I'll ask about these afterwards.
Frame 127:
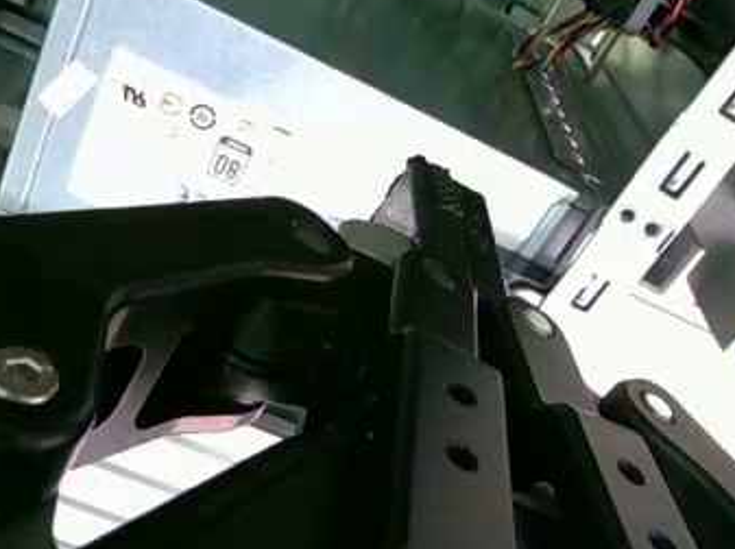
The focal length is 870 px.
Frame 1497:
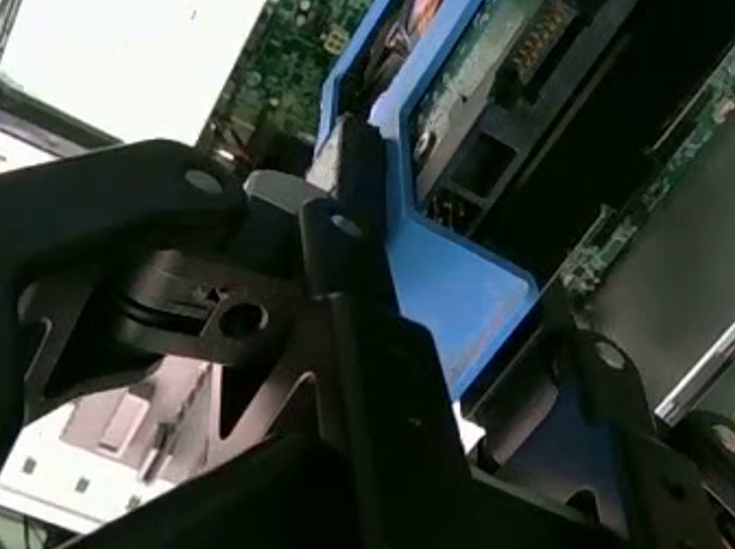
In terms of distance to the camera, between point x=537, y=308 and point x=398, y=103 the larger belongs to point x=398, y=103.
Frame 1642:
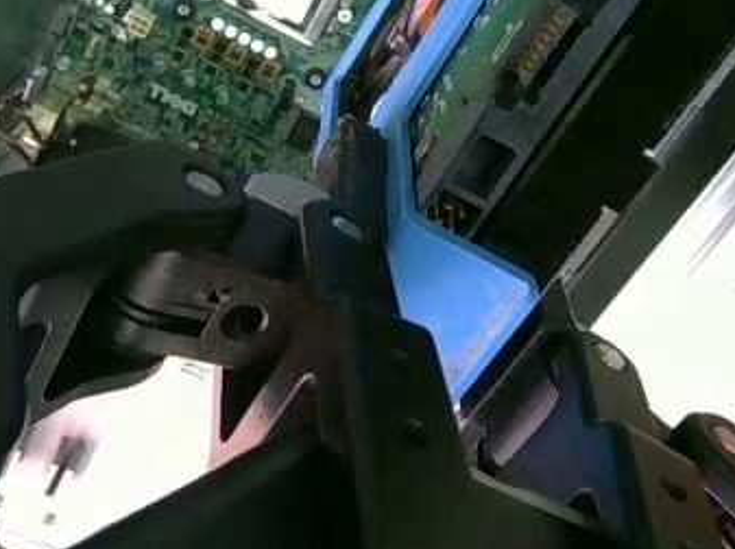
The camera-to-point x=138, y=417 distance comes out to 58 centimetres.
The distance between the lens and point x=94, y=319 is 10 centimetres.
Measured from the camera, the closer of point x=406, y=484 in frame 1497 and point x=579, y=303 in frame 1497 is point x=406, y=484 in frame 1497.
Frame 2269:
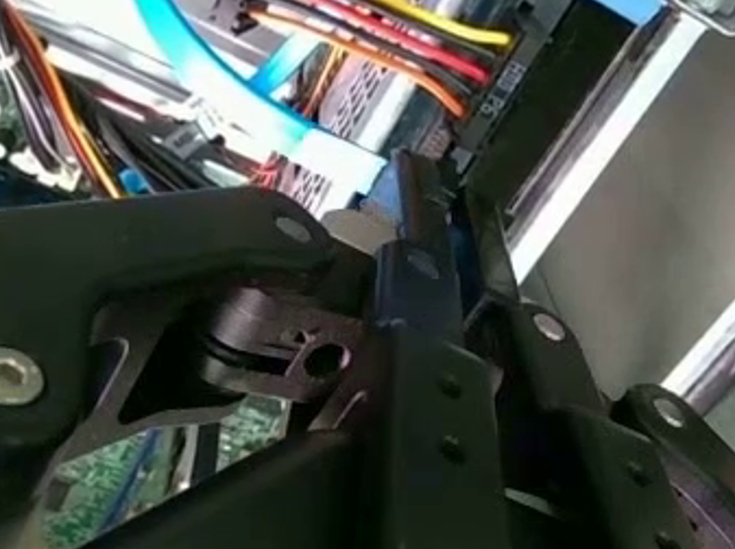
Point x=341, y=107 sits 21 centimetres from the camera.
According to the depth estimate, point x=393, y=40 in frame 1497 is 21 centimetres from the camera.
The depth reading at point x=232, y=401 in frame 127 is 12 centimetres.
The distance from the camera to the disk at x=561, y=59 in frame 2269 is 16 centimetres.
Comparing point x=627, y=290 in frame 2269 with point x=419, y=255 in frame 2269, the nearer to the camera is point x=419, y=255 in frame 2269.
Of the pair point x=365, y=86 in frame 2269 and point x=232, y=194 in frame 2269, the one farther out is point x=365, y=86 in frame 2269.
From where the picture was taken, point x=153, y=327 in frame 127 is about 10 centimetres away.
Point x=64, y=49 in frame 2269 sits 30 centimetres from the camera.
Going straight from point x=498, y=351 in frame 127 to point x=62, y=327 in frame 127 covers 6 centimetres.
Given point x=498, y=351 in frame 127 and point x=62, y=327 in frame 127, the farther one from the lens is point x=498, y=351 in frame 127.
